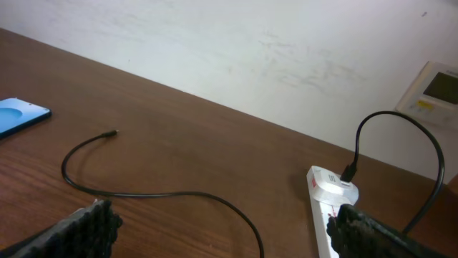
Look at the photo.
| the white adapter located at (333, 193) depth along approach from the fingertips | 20.4 cm. |
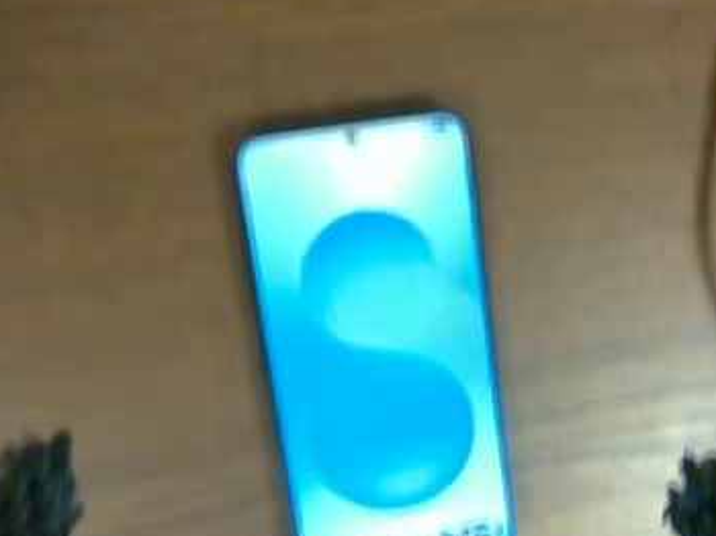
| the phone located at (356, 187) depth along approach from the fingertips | 12.9 cm. |
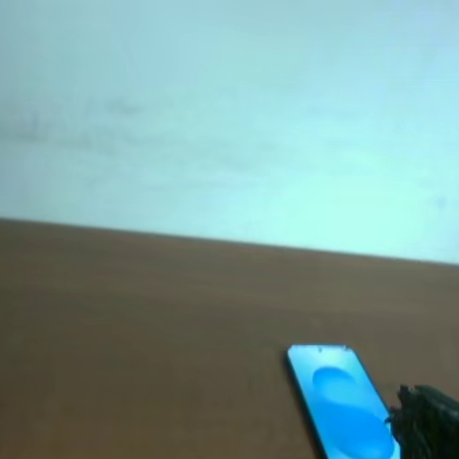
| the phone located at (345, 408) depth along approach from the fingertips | 21.9 cm. |
